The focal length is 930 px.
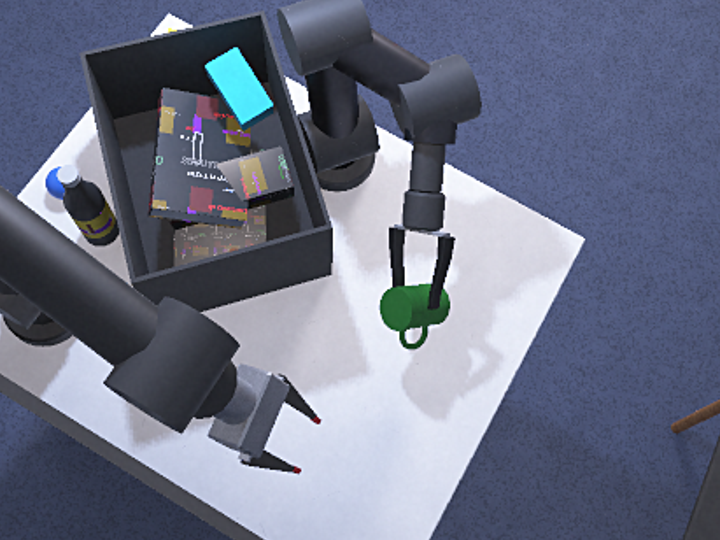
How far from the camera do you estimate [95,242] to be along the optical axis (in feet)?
5.218

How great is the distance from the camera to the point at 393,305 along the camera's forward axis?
1452 millimetres

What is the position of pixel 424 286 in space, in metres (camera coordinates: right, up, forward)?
(0.102, -0.026, 1.477)

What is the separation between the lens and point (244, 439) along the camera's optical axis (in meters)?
1.117

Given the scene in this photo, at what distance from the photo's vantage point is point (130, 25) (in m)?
2.795

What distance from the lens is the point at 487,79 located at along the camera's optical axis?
2.773 metres

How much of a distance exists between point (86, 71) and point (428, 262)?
642 mm

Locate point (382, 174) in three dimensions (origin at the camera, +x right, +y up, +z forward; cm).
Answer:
(4.1, 17.1, 166.7)

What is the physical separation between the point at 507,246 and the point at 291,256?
0.402 metres

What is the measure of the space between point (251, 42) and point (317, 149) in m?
0.229

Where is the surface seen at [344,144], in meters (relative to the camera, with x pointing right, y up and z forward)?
(-0.026, 0.208, 1.542)

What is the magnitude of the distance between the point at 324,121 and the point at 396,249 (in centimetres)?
23.7

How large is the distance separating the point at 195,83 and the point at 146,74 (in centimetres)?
10.0

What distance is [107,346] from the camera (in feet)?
3.253

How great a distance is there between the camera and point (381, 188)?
65.27 inches

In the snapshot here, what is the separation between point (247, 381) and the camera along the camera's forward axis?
1145 millimetres

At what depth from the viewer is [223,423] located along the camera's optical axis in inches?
44.63
